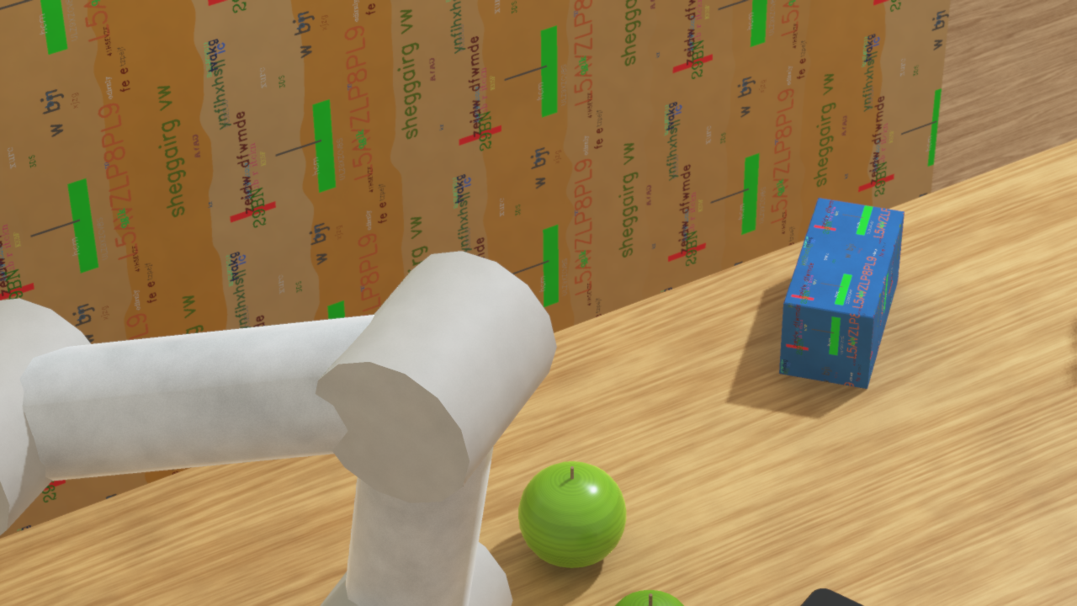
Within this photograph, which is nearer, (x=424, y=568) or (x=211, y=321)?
(x=424, y=568)

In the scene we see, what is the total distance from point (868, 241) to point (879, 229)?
1.8 centimetres

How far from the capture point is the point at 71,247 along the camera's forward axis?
7.495 ft

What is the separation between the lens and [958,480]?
2.038 metres

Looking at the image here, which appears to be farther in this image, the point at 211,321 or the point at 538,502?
the point at 211,321

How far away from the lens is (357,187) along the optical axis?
2404 mm

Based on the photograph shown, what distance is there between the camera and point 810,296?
2089 millimetres

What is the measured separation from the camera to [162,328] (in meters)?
2.384

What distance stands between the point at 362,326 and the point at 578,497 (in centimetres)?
37.4

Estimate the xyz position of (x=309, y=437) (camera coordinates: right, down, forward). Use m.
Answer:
(-0.131, 0.077, 1.598)

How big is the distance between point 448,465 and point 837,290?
1.970 ft

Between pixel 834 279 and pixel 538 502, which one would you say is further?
pixel 834 279

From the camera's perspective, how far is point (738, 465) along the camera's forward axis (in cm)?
205.2

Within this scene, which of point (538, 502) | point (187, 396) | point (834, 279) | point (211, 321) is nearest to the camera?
point (187, 396)

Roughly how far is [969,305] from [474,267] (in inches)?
27.15

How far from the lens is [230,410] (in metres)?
1.595

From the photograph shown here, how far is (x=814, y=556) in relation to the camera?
6.491ft

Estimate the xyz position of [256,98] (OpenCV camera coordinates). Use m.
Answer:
(-0.232, -0.168, 2.293)

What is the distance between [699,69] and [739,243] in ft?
0.750

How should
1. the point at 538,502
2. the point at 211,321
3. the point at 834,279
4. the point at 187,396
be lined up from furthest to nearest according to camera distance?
the point at 211,321
the point at 834,279
the point at 538,502
the point at 187,396

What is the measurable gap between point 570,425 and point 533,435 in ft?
0.100

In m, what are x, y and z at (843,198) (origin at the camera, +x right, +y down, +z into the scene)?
(0.299, -0.103, 2.731)

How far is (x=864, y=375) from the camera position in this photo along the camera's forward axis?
2107 millimetres
